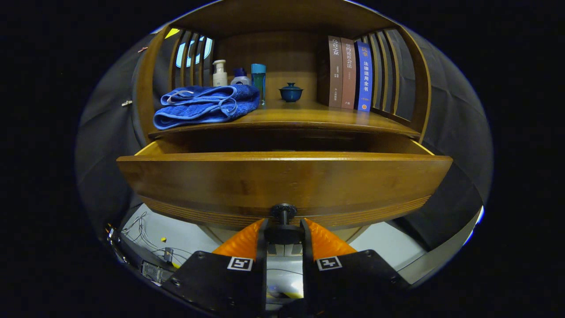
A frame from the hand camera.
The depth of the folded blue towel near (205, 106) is 174 mm.
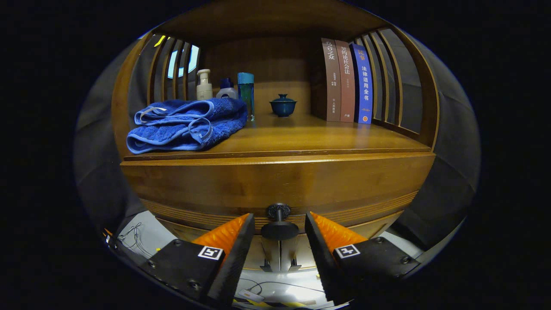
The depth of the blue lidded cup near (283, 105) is 314 mm.
